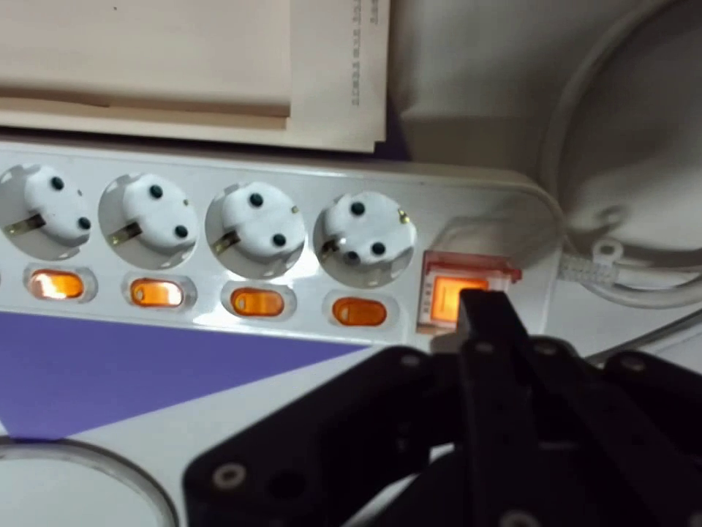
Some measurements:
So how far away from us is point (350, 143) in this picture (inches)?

Roughly 8.1 inches.

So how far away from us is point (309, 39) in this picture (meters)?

That's 0.194 meters.

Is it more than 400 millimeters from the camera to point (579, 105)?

no

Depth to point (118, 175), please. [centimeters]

It's roughly 21.0 centimeters from the lens.

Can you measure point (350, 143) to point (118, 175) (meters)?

Just about 0.088 meters.

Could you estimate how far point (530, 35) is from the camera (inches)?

Maybe 8.4 inches.

